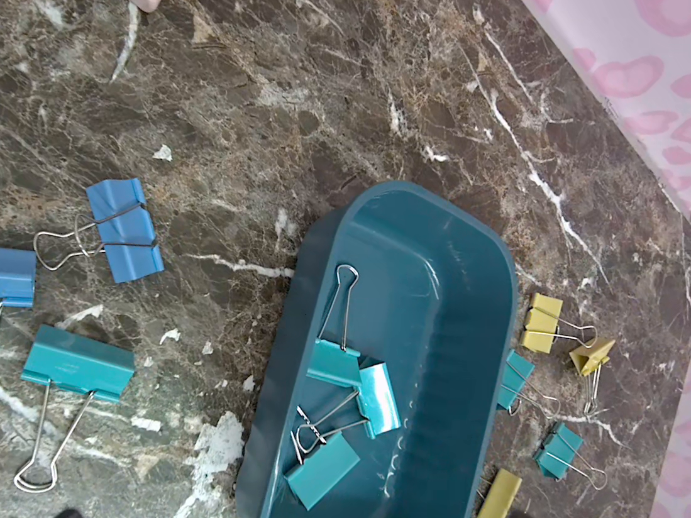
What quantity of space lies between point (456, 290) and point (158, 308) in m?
0.229

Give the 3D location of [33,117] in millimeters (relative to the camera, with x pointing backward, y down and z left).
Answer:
(-205, -68, 161)

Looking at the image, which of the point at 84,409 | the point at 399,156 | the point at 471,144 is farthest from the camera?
the point at 471,144

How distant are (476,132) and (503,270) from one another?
0.441 ft

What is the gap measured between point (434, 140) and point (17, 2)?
0.289 meters

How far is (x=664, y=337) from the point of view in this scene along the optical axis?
60.6cm

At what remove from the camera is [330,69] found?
0.310 metres

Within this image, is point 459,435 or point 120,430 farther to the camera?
point 459,435

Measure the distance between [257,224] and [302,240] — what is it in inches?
1.38

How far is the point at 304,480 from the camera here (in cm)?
28.0

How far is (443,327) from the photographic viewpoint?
14.03 inches

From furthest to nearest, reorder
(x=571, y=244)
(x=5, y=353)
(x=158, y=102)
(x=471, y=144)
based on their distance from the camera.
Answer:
(x=571, y=244) → (x=471, y=144) → (x=158, y=102) → (x=5, y=353)

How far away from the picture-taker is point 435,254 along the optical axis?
34.9 centimetres

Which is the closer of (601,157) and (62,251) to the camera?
(62,251)

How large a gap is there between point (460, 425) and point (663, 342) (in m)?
0.432

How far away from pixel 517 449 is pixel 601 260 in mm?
223

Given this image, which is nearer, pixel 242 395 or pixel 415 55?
pixel 242 395

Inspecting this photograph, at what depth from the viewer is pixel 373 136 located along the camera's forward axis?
332 millimetres

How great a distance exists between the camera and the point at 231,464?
26.3 centimetres

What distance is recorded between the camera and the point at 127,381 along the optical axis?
0.215m

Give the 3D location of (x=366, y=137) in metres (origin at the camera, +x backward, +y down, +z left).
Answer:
(-0.328, -0.083, -0.013)

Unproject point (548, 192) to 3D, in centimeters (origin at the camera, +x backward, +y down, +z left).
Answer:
(-45.7, -6.0, -19.8)

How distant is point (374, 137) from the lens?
1.088ft
